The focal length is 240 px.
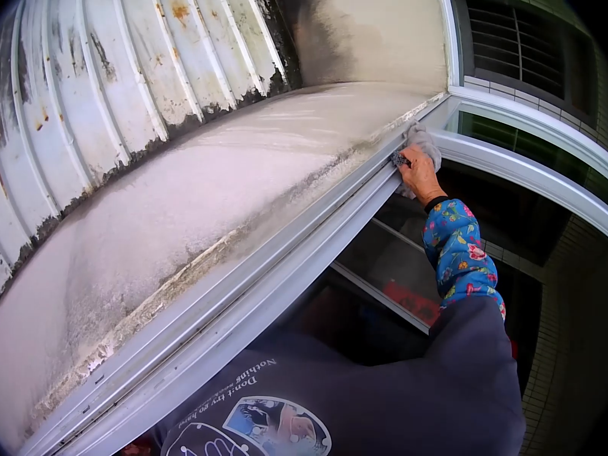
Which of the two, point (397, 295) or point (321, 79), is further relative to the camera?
point (397, 295)

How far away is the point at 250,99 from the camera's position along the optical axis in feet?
4.13

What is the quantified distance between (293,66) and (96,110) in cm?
125.7

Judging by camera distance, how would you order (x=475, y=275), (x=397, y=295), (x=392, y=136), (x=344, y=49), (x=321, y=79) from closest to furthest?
(x=475, y=275), (x=392, y=136), (x=344, y=49), (x=321, y=79), (x=397, y=295)

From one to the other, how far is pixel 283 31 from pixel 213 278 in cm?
169.2

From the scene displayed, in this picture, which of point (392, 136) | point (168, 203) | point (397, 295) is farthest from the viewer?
point (397, 295)

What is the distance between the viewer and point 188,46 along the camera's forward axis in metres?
0.88

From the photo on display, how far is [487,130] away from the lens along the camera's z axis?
1189 millimetres

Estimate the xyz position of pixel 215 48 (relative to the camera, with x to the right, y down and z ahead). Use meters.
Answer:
(-0.489, -1.040, 0.987)

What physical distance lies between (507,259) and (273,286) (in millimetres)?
2035

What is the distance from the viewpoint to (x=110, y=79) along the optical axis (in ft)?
2.15

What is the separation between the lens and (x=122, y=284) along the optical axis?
0.735 feet

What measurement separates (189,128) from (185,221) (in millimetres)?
1016

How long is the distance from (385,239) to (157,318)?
6.401ft

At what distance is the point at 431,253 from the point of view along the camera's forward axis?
360 millimetres

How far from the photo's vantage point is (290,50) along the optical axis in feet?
4.18

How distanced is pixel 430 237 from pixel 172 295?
0.40 meters

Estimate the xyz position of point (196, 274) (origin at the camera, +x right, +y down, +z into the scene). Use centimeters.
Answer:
(-12.0, 5.2, 24.2)

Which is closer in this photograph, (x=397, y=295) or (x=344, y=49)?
(x=344, y=49)

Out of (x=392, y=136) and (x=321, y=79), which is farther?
(x=321, y=79)

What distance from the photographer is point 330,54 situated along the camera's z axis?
1.12 metres

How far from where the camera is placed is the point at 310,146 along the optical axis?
1.389 ft

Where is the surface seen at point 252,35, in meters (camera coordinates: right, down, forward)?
(-0.307, -1.246, 1.104)
